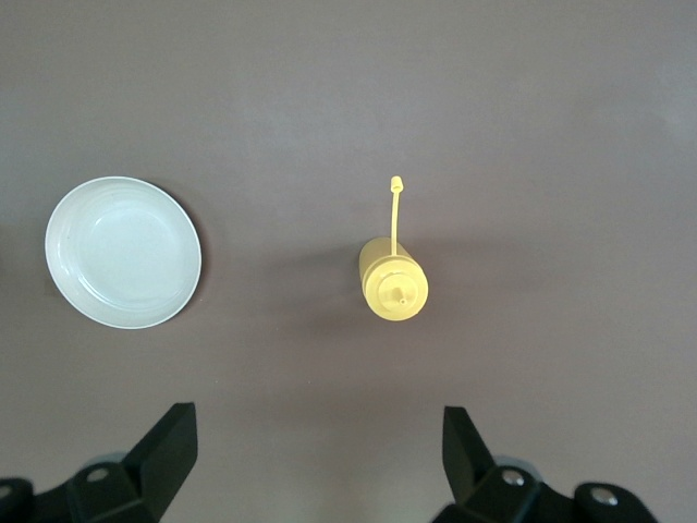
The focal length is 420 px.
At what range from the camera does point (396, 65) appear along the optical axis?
52.4 cm

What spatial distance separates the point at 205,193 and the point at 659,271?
627mm

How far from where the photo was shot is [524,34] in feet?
1.706

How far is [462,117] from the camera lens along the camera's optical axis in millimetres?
537

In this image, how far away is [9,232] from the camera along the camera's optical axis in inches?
21.78

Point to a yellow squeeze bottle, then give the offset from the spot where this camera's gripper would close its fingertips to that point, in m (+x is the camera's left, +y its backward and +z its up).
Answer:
[393,281], offset (-0.051, -0.236, 0.042)

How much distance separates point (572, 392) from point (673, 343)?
15.9 cm

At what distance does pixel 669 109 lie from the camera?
539 millimetres

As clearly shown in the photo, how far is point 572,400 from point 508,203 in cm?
30.7

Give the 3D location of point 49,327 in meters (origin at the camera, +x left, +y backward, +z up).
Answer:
(0.417, -0.578, -0.089)

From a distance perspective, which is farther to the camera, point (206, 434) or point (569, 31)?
point (206, 434)

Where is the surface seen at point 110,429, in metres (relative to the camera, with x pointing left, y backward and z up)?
(0.350, -0.607, -0.242)

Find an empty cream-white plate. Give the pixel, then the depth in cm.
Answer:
(123,252), 55.5 cm

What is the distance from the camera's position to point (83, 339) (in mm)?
582

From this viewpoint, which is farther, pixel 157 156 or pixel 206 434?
pixel 206 434

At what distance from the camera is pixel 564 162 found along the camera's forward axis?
54.9 cm

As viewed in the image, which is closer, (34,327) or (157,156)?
(157,156)

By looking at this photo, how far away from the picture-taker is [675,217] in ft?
1.854

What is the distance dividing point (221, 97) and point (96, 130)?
16.6 centimetres
